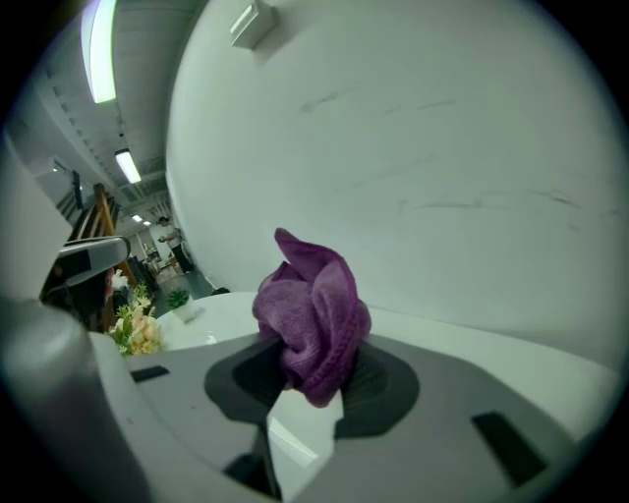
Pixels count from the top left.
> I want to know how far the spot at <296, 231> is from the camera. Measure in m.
approx. 0.274 m
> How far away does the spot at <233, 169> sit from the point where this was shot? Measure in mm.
approx. 325 mm
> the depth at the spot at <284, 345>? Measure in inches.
approx. 3.2 in
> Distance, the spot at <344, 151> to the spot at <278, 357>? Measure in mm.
approx. 214 mm
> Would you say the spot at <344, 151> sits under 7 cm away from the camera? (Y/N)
N
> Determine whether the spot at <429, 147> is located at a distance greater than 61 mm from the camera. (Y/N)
Y
